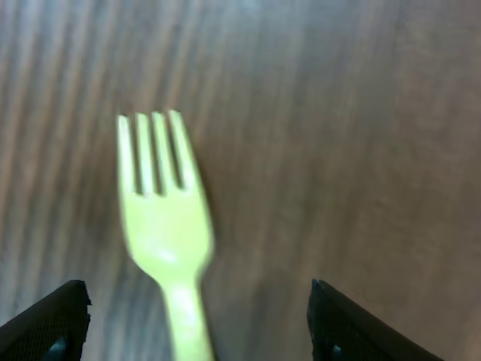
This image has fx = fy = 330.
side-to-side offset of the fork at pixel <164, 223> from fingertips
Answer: 1 centimetre left
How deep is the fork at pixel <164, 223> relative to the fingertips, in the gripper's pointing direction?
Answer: 1 centimetre
